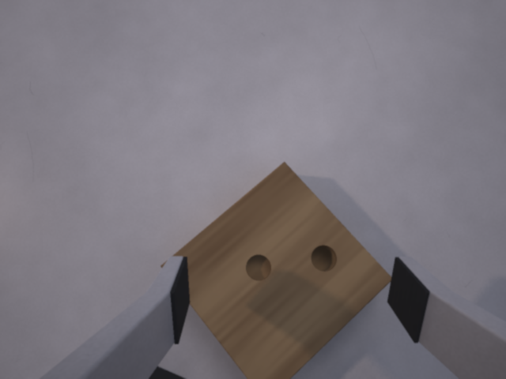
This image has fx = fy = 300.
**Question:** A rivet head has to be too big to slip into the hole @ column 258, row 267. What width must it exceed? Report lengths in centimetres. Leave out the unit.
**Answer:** 1.0

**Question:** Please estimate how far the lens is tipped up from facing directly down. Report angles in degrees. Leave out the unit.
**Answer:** 12

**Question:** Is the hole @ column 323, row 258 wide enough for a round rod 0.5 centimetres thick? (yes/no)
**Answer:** yes

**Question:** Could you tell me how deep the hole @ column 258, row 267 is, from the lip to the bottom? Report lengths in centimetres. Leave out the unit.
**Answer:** 0.5

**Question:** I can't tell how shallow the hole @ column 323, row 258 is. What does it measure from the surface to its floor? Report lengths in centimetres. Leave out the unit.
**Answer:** 0.9

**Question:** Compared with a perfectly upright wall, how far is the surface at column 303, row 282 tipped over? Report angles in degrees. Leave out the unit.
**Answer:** 90

